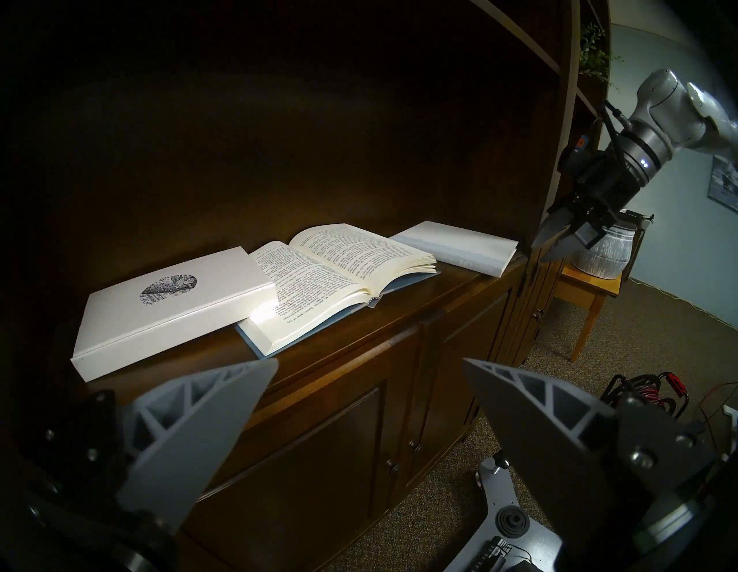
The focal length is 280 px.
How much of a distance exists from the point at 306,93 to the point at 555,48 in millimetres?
501

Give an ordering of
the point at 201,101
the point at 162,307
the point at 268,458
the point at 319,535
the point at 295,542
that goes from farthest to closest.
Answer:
the point at 319,535 → the point at 295,542 → the point at 201,101 → the point at 162,307 → the point at 268,458

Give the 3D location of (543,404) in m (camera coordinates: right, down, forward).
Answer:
(0.046, 0.031, 0.068)

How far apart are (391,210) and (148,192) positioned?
1.677 ft

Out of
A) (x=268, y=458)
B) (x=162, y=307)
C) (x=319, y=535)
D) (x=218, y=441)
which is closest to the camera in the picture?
(x=218, y=441)

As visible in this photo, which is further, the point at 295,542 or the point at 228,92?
the point at 295,542

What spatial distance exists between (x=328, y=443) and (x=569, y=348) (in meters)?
1.651

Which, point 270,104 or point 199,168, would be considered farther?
point 270,104

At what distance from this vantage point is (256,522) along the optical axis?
30.5 centimetres

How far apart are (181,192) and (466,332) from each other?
0.536 meters

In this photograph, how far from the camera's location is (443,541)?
70.2cm

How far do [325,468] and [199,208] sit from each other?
421 mm

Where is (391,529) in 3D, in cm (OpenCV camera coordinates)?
(6.7, 71.8, 73.5)

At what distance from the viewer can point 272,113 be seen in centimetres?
42.3

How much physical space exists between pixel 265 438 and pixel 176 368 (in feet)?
0.391

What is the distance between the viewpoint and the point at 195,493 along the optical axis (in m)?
0.066

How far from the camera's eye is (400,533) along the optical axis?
726 mm

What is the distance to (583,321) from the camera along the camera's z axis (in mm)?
1702

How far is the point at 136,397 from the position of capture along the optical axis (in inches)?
9.13

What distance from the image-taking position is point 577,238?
1.080 feet

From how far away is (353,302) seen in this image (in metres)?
0.363

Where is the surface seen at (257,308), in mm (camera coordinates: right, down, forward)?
(-137, 27, 339)

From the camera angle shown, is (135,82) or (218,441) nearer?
(218,441)
